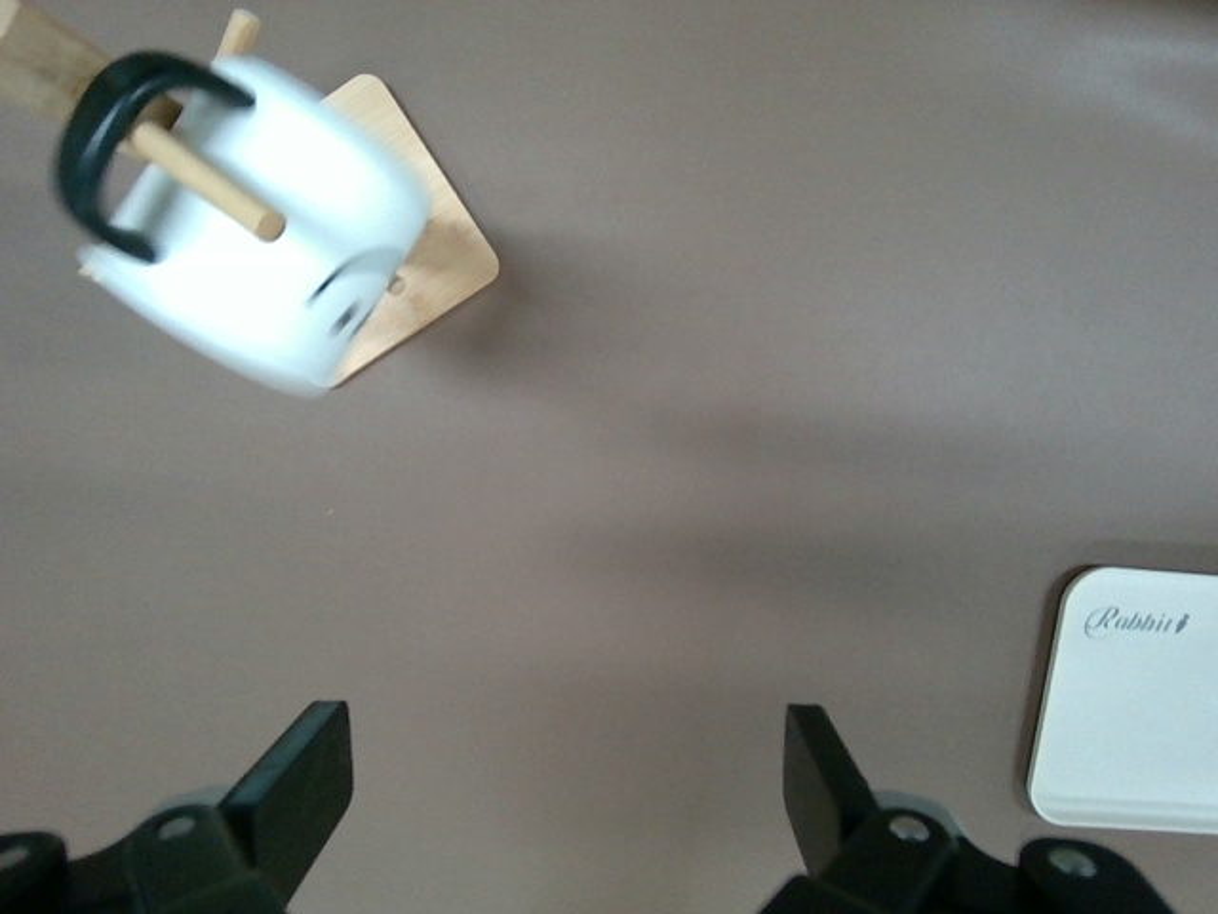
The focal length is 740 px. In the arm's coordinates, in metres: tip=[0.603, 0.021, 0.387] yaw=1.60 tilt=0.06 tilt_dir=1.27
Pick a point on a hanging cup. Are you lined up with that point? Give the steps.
Hanging cup: at (297, 294)
Going straight down, the gripper lands at: (572, 493)
Gap right in the image ≈ -0.086 m
Gap up in the image ≈ 0.112 m
Image right, in the arm's axes = (cos(yaw), sin(yaw)) = (cos(1.60), sin(1.60)) = (-0.029, 1.000)
Image up, in the arm's axes = (-sin(yaw), cos(yaw)) = (-1.000, -0.029)
Move = gap right × image right + gap up × image up = -0.086 × (-0.029, 1.000) + 0.112 × (-1.000, -0.029) = (-0.110, -0.089) m
Goal = tip + move = (0.603, 0.021) + (-0.110, -0.089) = (0.493, -0.068) m
Length of the move = √((-0.110)² + (-0.089)²) = 0.141 m
Lined up (within 0.02 m)? 0.141 ≥ 0.02, so no
